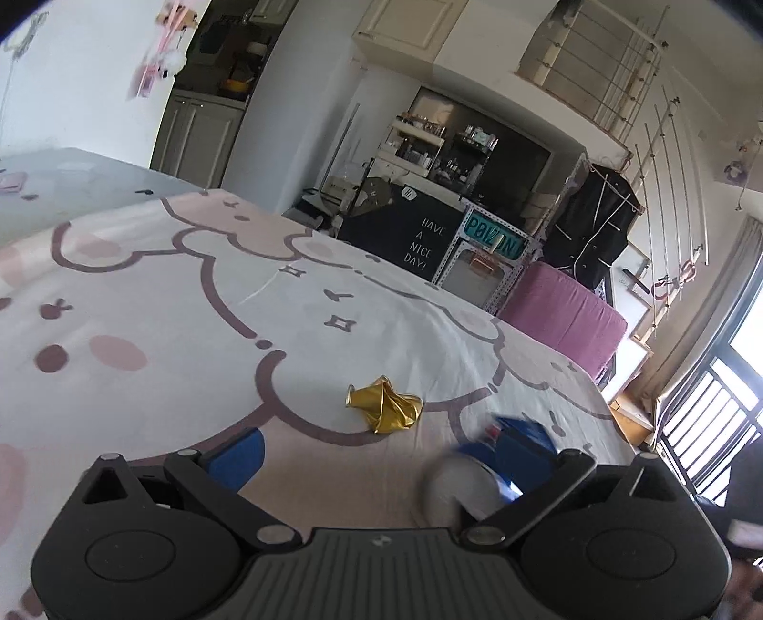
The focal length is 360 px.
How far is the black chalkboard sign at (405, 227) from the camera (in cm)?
212.2
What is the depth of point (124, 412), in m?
0.164
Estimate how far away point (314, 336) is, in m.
0.316
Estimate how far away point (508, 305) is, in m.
1.924
